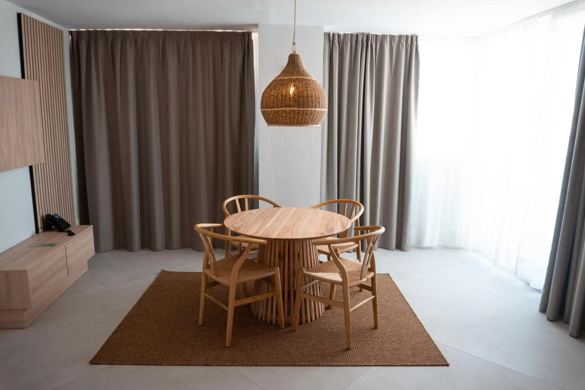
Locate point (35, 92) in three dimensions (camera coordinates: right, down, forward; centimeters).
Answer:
(-235, -93, 380)

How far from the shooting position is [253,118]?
464cm

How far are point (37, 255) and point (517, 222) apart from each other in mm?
4372

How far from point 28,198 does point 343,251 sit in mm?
2902

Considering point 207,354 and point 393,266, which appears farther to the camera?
point 393,266

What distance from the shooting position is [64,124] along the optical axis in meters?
4.46

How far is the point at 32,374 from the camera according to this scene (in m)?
2.54

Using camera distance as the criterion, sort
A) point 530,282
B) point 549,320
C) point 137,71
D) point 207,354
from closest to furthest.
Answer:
point 207,354 → point 549,320 → point 530,282 → point 137,71

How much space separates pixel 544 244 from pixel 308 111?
2658mm

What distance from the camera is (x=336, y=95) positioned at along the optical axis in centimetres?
461

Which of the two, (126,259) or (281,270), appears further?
(126,259)

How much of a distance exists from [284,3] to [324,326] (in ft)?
8.65

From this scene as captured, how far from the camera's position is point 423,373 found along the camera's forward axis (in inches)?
103

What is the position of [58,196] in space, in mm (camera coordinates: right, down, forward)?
(-2441, 17, 4355)

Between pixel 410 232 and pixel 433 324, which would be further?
pixel 410 232

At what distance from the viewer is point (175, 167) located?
4.75m

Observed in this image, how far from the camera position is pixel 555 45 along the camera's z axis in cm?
361

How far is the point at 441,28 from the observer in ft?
14.3

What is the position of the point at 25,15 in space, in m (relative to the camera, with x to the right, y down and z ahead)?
(-2.38, -1.60, 3.74)

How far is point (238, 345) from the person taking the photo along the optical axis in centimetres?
290

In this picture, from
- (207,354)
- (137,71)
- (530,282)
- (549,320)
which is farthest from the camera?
(137,71)

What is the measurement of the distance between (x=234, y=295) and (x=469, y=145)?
341 cm

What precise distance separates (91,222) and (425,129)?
13.2ft
